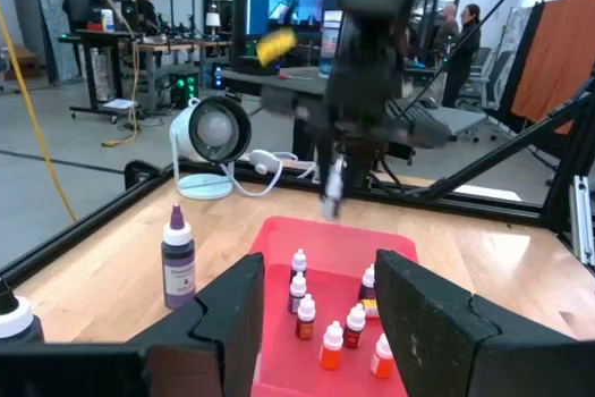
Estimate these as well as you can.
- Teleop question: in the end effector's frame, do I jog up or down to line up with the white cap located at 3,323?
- Down.
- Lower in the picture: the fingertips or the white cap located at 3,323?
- The white cap located at 3,323.
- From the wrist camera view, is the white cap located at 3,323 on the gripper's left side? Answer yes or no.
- yes
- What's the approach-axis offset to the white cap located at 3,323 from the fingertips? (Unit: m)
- About 0.110 meters.
